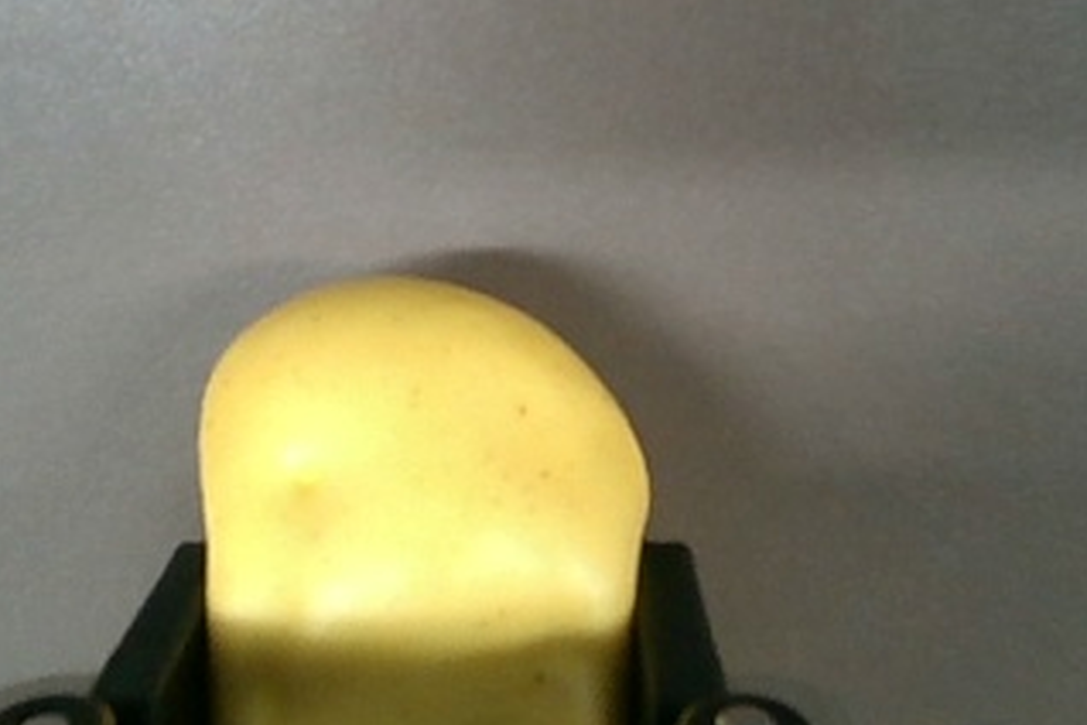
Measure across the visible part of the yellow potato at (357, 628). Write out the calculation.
Physical size ≈ 4.4 cm
Endpoints: (207, 624), (631, 637)
Apparent size = √((631 − 207)² + (637 − 624)²) = 424 px
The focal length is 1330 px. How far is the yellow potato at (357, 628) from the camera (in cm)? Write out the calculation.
Distance from the camera = focal length × physical size ÷ apparent size = 1330 × 4.4 ÷ 424 = 13.8 cm
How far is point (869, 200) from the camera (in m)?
0.165
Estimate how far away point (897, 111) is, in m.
0.164
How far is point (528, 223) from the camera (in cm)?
17.0
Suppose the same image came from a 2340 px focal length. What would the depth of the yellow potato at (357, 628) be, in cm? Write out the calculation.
Distance from the camera = focal length × physical size ÷ apparent size = 2340 × 4.4 ÷ 424 = 24.3 cm
